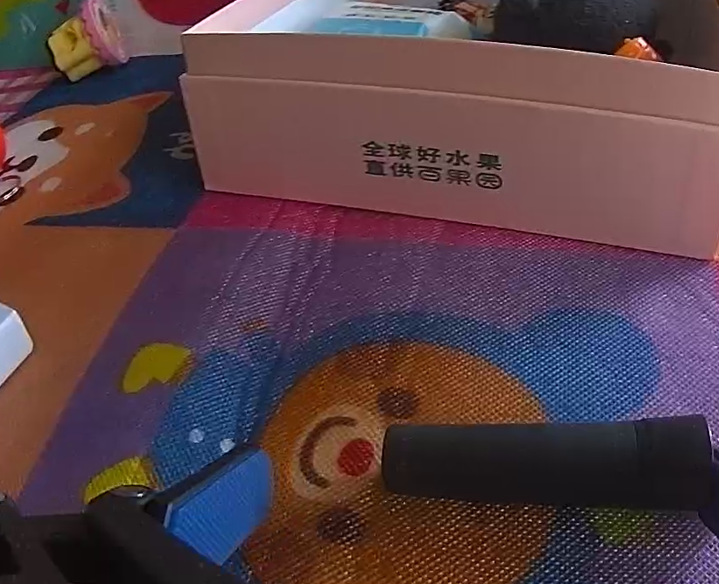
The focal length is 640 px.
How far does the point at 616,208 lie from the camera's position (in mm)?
198

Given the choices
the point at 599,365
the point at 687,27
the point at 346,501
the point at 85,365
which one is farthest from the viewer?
the point at 687,27

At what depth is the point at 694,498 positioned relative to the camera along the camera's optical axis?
0.11m

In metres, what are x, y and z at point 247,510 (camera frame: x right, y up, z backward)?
(-0.023, -0.042, -0.121)

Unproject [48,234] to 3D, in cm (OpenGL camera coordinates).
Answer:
(-13.5, 2.4, -25.9)

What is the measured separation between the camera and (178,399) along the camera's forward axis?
0.18 metres

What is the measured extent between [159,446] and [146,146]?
18.5 centimetres

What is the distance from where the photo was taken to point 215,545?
0.10 metres

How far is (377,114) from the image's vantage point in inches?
8.23

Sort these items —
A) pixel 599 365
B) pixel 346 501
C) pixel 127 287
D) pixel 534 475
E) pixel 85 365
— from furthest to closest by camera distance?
pixel 127 287 → pixel 85 365 → pixel 599 365 → pixel 346 501 → pixel 534 475

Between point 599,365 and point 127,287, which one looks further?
point 127,287

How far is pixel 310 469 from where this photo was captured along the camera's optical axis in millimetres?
160

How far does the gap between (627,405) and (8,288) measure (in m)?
0.23

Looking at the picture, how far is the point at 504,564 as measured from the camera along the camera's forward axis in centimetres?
13.3

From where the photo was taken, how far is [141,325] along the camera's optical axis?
0.21 m

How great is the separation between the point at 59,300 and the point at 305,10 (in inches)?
6.93

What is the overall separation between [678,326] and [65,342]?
0.20 meters

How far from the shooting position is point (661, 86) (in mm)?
168

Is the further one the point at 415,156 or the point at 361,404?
the point at 415,156

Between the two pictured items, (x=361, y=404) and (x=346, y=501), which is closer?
(x=346, y=501)

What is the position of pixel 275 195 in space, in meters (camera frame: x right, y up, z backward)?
(-0.033, 0.037, -0.250)

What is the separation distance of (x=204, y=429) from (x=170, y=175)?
145mm

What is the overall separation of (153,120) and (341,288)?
18.3cm
